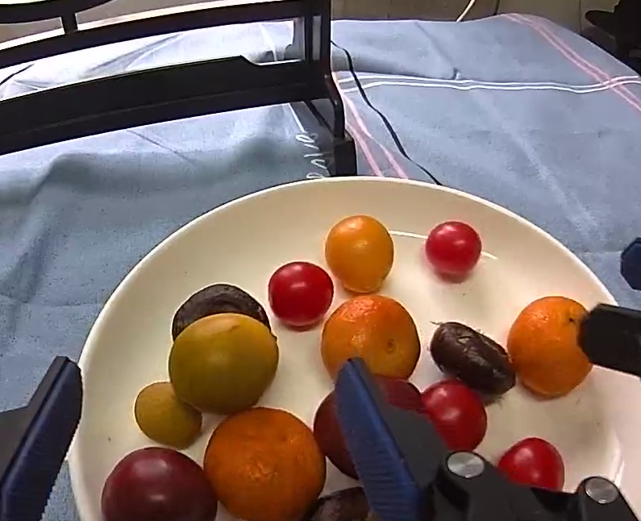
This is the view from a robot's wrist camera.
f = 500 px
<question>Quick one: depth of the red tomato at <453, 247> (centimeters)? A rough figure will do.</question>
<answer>Around 25 centimeters.</answer>
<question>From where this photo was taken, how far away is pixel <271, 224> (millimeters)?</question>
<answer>Around 263 millimeters.</answer>
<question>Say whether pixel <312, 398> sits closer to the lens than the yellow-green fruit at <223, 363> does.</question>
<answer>No.</answer>
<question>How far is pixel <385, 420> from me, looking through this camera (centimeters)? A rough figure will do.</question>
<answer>Around 10 centimeters.</answer>
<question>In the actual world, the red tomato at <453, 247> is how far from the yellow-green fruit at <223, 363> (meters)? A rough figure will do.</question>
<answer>Around 0.14 meters.</answer>
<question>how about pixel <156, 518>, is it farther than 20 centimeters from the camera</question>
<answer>No.</answer>
